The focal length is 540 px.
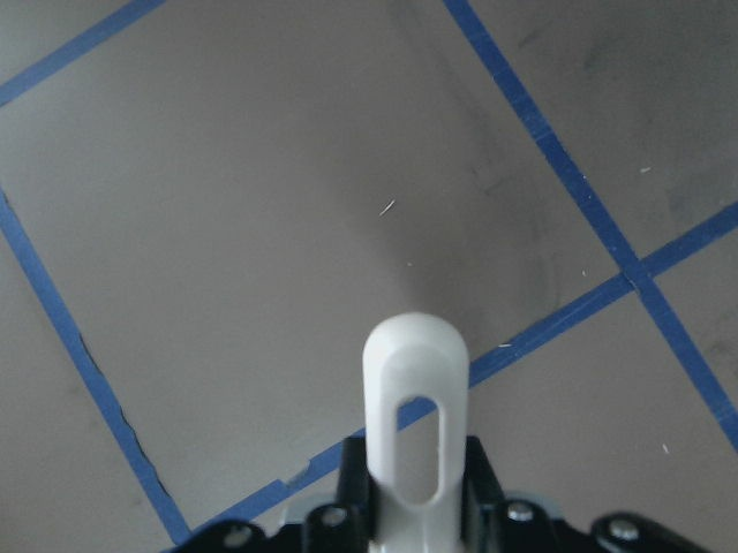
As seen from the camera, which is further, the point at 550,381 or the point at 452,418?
the point at 550,381

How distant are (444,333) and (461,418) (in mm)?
22

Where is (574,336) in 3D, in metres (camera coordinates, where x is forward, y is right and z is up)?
(0.246, 0.094, -0.027)

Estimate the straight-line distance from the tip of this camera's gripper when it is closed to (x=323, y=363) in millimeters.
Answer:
100

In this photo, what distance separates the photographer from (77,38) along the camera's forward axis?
0.876 feet

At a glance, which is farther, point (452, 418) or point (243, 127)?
point (243, 127)

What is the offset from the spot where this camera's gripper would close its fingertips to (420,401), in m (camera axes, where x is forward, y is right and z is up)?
(0.088, 0.011, 0.001)

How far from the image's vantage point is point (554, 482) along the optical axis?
24.4cm

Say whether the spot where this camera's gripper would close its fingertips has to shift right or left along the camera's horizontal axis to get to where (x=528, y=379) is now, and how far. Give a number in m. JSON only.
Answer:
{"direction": "right", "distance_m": 0.060}

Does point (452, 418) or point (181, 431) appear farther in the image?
point (181, 431)

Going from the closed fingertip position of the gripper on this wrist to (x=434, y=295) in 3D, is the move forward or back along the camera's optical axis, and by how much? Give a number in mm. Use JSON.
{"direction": "forward", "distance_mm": 90}

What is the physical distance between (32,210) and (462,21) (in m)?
0.230

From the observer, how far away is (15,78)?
26.8cm

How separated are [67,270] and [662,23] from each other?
0.308 m

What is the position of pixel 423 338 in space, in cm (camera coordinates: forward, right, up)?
(13.2, 1.3, -1.5)

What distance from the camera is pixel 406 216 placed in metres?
0.252

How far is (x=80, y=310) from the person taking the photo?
0.858ft

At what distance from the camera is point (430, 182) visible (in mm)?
252

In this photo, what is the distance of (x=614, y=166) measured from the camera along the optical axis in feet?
0.811

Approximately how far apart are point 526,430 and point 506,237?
8.9 cm

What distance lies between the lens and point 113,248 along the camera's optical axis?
26.1 centimetres

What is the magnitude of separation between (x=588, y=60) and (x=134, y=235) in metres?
0.232

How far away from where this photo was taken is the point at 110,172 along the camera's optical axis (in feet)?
0.863

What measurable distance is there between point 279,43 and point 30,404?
21.5 cm

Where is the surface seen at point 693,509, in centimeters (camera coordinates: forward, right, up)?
(24.0, 14.5, -10.4)
